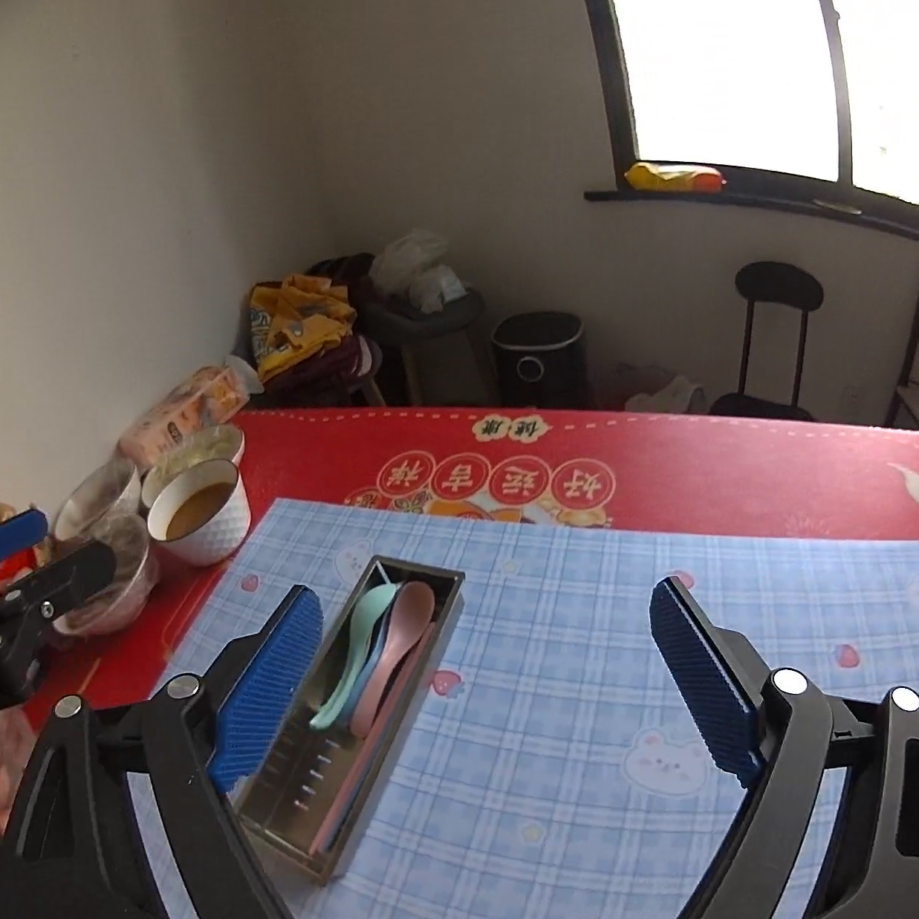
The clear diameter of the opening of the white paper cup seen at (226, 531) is 5 in.
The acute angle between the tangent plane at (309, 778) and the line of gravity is 88°.
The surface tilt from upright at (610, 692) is 90°.
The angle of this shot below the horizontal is 38°.
